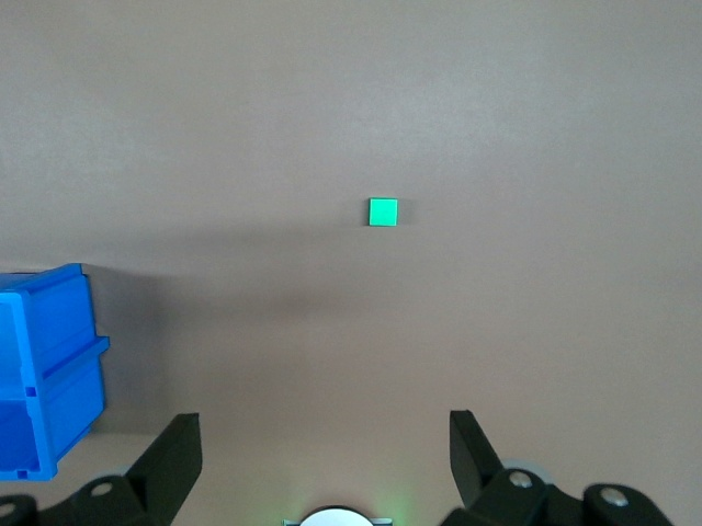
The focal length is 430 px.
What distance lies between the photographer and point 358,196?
588mm

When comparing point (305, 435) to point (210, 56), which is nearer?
point (210, 56)

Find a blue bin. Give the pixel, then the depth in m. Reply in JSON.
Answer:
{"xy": [49, 373], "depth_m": 0.536}

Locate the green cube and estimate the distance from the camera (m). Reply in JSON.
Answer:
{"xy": [383, 212], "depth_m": 0.566}

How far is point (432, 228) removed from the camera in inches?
23.46

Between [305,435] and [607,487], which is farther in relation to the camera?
[305,435]

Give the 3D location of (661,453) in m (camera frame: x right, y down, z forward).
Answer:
(0.492, 0.301, 0.671)

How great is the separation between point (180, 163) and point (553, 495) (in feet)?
1.95

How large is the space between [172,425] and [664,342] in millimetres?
718

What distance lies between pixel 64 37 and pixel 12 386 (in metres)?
0.53

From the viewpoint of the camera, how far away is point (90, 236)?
612 mm

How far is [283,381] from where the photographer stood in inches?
25.98

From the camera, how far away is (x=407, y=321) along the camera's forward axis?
630mm

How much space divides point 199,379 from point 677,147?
76.0cm

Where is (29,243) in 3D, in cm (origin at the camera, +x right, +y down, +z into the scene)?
(-47.7, -3.1, 61.8)

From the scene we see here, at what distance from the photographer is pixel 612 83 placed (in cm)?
54.4

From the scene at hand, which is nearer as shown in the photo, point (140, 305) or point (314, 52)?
point (314, 52)

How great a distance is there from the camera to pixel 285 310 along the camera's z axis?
632 mm

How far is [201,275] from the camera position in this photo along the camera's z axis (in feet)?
2.04
